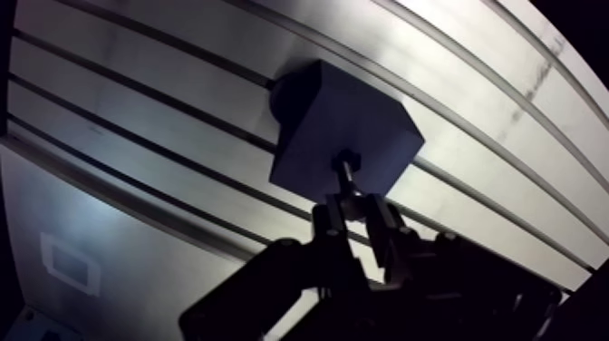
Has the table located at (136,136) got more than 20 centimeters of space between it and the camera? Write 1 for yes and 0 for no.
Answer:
1
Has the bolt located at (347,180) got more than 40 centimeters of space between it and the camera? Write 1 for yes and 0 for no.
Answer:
0
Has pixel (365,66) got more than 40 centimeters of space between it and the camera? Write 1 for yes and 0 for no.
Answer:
0
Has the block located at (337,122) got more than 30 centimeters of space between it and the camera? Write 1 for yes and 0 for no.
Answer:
0
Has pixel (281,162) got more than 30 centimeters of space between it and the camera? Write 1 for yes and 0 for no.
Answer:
0
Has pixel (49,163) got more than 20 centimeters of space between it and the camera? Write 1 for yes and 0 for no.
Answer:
1
